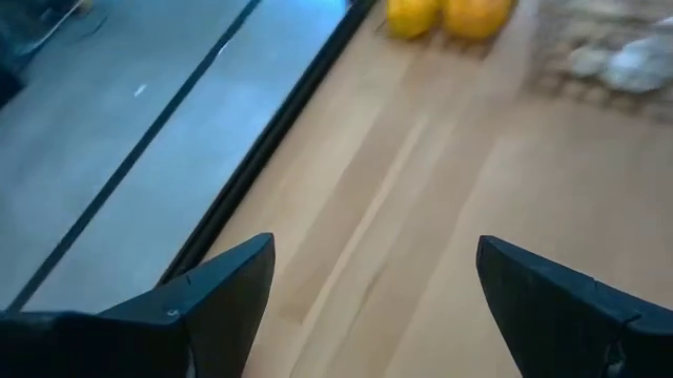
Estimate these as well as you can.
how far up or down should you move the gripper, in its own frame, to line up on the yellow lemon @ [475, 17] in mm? 116 up
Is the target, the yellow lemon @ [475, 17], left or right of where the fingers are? right
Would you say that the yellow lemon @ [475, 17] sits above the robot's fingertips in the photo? yes
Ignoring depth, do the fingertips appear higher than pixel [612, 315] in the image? yes
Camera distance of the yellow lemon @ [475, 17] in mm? 414
